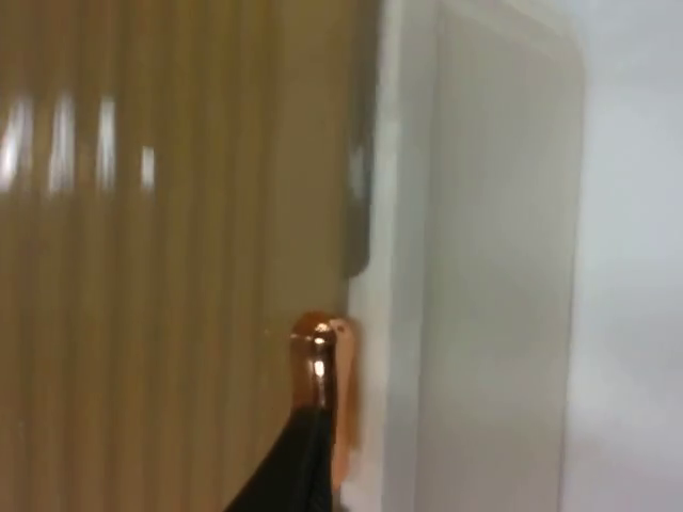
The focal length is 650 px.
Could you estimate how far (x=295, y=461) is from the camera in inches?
3.74

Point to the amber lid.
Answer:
(159, 266)

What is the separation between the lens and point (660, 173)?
234 mm

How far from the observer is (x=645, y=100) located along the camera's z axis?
0.24 metres

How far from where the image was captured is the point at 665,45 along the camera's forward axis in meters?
0.23
